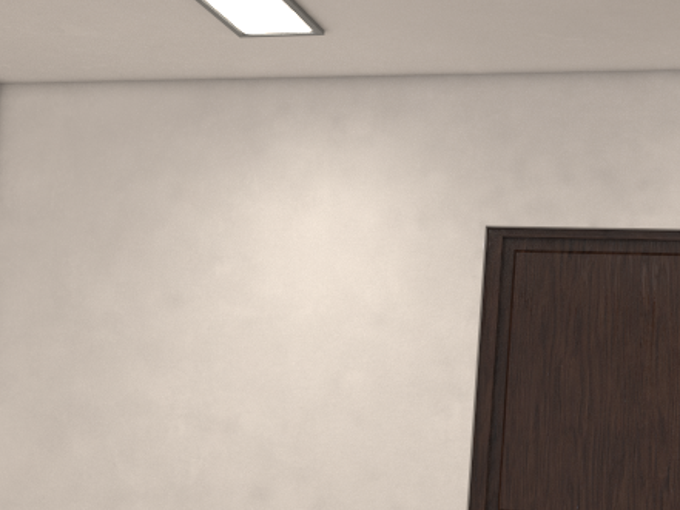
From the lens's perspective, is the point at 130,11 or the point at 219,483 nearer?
the point at 130,11

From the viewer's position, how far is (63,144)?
19.1 ft

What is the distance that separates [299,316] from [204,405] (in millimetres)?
530

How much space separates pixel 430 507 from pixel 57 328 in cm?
176

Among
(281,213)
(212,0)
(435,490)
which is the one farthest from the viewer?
(281,213)

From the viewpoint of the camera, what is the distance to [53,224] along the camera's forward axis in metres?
5.77

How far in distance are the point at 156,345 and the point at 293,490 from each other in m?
0.83

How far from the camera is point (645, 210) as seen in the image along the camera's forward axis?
502cm

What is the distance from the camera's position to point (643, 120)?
5.07m

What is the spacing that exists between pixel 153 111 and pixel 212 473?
1522mm

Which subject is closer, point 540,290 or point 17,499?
point 540,290

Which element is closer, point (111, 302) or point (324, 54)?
point (324, 54)

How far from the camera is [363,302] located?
17.4 feet

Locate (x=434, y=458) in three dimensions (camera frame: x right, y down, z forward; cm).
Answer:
(35, 76, 510)

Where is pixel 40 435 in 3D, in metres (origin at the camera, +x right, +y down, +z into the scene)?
(-1.24, 0.75, 5.63)

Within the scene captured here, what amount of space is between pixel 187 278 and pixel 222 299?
0.60 ft

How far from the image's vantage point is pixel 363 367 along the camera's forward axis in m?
5.25

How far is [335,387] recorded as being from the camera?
17.3 ft

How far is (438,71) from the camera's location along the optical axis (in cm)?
531

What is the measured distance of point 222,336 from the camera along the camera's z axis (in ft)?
17.9

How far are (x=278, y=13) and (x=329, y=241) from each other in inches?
39.9

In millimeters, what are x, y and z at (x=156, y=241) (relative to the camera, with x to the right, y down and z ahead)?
(-751, -55, 5610)

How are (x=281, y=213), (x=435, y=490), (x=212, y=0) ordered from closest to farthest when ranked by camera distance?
(x=212, y=0), (x=435, y=490), (x=281, y=213)
